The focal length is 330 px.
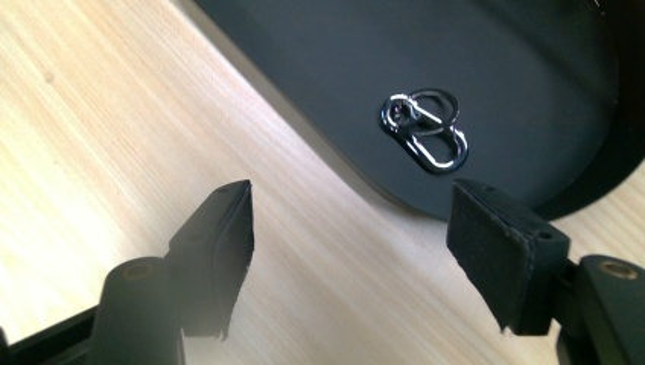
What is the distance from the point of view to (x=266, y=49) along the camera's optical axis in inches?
6.99

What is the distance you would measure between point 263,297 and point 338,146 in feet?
0.284

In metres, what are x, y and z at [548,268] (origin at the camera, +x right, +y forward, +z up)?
(0.046, 0.067, -0.018)

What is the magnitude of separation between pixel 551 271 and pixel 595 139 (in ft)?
0.459

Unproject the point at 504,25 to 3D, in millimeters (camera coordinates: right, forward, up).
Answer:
(95, 171, 82)

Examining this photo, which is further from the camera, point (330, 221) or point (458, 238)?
point (330, 221)

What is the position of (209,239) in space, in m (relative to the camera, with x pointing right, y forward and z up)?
(-0.024, 0.070, -0.012)

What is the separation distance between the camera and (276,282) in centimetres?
17.0

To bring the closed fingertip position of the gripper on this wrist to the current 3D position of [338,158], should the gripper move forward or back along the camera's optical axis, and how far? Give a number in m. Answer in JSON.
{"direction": "forward", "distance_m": 0.060}

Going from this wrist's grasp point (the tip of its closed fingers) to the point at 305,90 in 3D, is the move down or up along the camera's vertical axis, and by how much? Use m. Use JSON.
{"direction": "up", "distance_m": 0.055}

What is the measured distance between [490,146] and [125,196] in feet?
0.632

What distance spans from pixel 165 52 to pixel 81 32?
51 mm

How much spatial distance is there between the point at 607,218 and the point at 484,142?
0.238ft

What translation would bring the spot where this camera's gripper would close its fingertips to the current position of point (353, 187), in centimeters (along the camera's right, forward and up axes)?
(0.8, 5.9, 0.4)

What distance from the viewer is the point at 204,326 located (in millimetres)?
71

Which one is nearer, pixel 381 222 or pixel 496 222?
pixel 496 222

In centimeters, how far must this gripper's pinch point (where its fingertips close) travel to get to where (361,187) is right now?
6.0

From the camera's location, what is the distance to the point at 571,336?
0.064 metres

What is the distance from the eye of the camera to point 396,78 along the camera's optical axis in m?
0.173

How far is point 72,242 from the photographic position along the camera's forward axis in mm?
174

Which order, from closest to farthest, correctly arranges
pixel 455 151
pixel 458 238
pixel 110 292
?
1. pixel 110 292
2. pixel 458 238
3. pixel 455 151

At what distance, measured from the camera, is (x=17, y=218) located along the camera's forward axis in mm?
176

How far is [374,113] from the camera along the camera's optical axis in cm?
17.3

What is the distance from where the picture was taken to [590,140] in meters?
0.166

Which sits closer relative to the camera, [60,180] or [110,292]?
[110,292]

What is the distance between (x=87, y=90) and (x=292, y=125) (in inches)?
4.55

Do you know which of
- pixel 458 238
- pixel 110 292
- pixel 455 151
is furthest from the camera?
pixel 455 151
